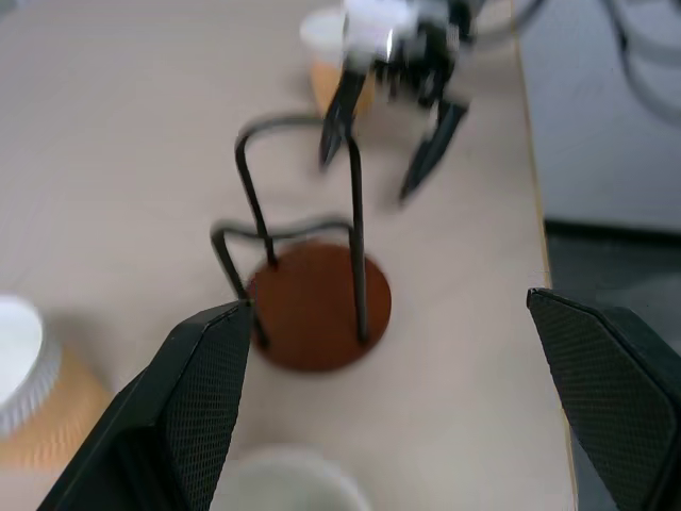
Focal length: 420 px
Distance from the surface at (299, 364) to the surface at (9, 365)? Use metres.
0.142 metres
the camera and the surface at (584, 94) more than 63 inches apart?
no
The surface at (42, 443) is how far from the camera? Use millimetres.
204 millimetres
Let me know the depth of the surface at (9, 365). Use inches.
7.1 inches
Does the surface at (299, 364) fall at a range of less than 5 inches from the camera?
no
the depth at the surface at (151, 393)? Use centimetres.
6.3 centimetres
